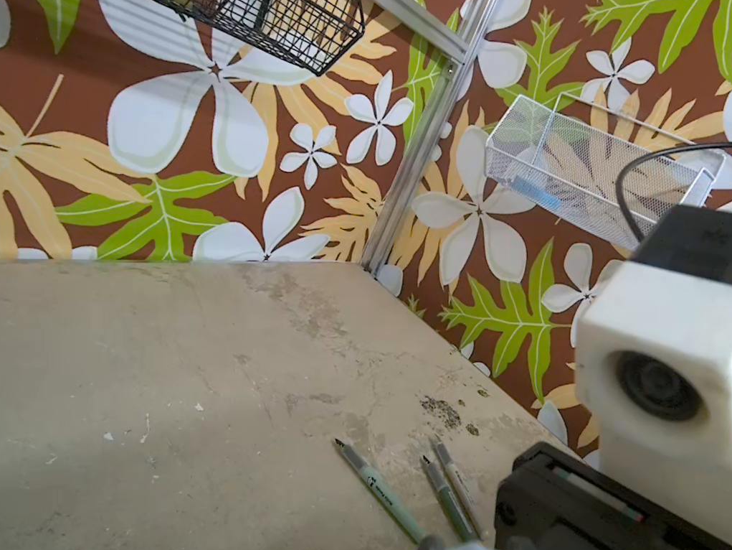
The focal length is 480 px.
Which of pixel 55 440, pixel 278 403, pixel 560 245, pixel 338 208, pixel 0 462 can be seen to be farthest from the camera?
pixel 338 208

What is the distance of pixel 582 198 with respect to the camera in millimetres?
561

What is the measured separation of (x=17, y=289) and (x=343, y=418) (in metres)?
0.309

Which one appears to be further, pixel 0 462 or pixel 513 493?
pixel 0 462

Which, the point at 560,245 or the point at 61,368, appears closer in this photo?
the point at 61,368

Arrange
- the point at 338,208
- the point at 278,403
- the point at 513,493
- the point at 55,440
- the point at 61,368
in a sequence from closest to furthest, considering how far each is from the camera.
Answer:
the point at 513,493 → the point at 55,440 → the point at 61,368 → the point at 278,403 → the point at 338,208

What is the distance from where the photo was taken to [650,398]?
0.088 m

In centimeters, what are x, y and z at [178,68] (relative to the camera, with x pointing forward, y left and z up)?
(58.3, 18.8, 20.4)

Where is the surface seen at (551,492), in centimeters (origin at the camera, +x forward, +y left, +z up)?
(13.5, -5.6, -6.2)

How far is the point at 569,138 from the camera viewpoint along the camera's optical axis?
691 millimetres

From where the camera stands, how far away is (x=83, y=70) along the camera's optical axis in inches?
20.99

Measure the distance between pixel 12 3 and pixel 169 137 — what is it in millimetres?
163

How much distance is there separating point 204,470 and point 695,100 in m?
0.683

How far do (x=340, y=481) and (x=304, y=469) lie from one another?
3.3 cm

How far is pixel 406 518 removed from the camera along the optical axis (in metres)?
0.418

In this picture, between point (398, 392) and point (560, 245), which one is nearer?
point (398, 392)

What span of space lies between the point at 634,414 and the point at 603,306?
0.025 metres

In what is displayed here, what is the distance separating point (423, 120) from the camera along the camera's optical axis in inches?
33.65

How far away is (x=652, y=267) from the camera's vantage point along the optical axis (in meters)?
0.090

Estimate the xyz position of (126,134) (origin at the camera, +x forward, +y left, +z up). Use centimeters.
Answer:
(58.6, 24.0, 13.6)

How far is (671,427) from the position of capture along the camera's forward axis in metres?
0.086

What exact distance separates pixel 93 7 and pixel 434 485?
522 millimetres

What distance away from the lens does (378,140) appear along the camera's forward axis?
0.819m
